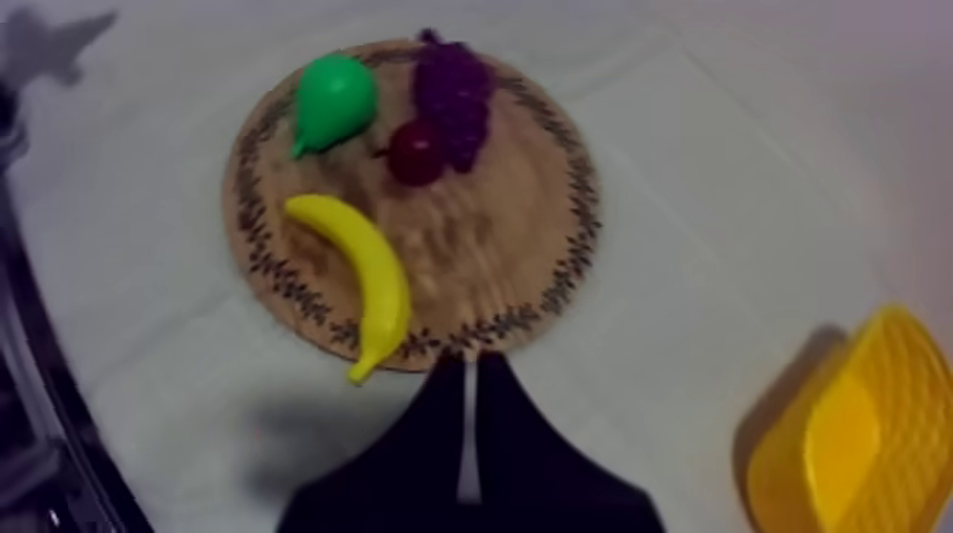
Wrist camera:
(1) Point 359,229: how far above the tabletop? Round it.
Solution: 4cm
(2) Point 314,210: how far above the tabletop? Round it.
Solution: 3cm
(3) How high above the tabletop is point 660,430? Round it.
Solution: 0cm
